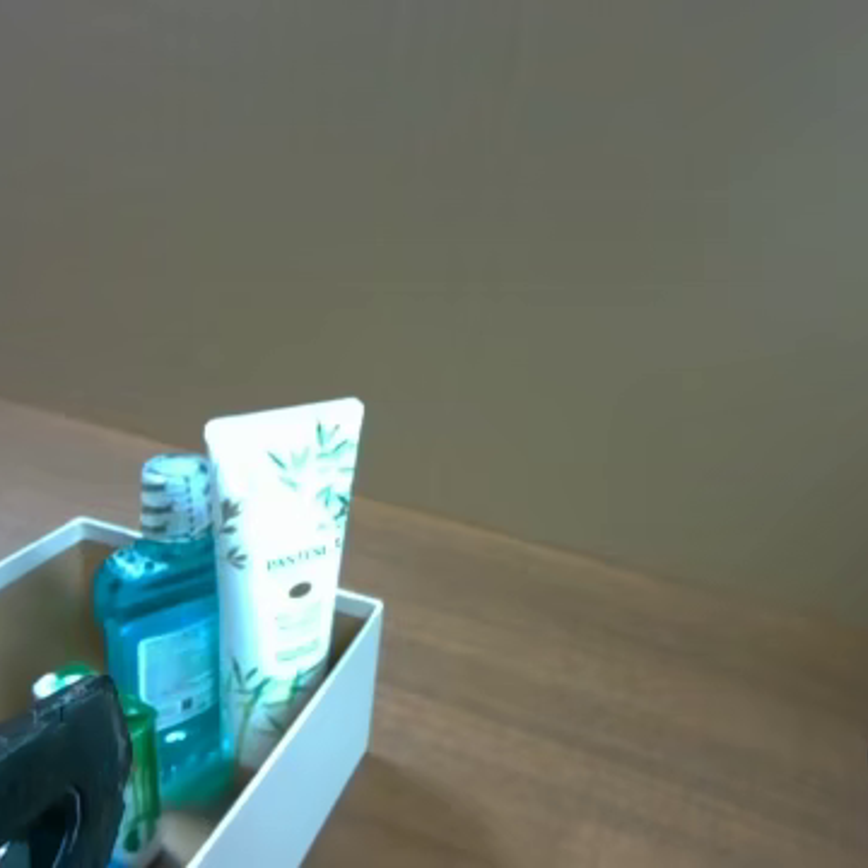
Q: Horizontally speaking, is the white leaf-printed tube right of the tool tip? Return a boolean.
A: False
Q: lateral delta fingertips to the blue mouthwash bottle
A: Left by 16.7 cm
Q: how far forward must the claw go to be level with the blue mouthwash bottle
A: 22.1 cm
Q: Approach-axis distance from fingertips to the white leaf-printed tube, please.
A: 23.7 cm
